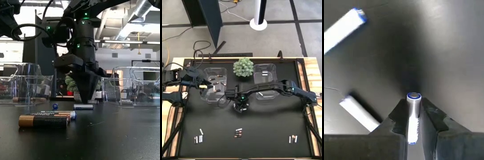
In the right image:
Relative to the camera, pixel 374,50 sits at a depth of 10.7 centimeters.
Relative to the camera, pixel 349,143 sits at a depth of 3.4 centimeters.
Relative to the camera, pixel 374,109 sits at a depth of 12.7 centimeters.
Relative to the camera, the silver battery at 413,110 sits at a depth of 10.2 centimeters.
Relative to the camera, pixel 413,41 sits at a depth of 10.6 centimeters.
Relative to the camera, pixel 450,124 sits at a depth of 6.7 centimeters.
